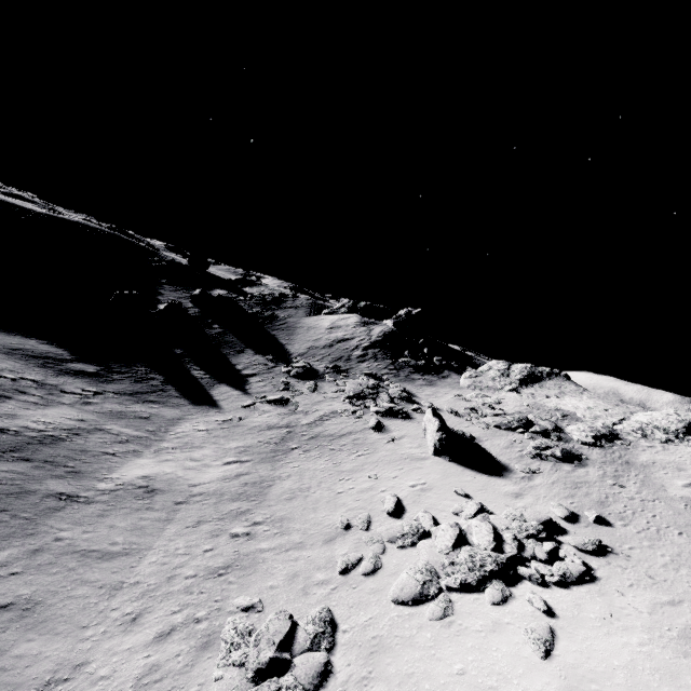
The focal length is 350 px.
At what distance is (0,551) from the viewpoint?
404 inches

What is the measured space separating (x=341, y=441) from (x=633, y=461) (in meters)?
15.7

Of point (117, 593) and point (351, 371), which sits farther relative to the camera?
point (351, 371)

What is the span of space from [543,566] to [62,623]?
13.8 m

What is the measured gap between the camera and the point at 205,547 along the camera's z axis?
12.3 meters

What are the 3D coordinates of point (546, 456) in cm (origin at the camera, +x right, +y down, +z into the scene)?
(1065, 586, 1828)

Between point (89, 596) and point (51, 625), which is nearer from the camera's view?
point (51, 625)

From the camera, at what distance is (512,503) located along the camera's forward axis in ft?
48.8

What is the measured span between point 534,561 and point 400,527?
4.66m

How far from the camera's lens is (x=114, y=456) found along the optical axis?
16703 mm

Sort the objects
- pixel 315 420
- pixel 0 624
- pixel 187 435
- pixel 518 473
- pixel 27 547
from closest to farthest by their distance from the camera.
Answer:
pixel 0 624, pixel 27 547, pixel 518 473, pixel 187 435, pixel 315 420

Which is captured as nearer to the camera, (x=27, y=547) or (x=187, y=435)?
(x=27, y=547)

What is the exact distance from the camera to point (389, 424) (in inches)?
908

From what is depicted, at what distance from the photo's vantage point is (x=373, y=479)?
17.3m

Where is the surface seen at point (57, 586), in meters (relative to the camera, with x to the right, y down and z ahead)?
(-8.15, 6.83, 9.78)

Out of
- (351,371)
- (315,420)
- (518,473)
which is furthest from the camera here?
(351,371)

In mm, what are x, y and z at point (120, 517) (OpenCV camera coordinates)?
(-8465, 6476, 12992)

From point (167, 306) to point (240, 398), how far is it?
16679 millimetres

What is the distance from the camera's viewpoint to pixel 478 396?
27.7 m

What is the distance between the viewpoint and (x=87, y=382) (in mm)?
22984

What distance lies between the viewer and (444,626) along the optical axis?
9562mm

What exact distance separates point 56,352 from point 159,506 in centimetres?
1845

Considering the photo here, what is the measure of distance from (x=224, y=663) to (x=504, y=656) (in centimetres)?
692
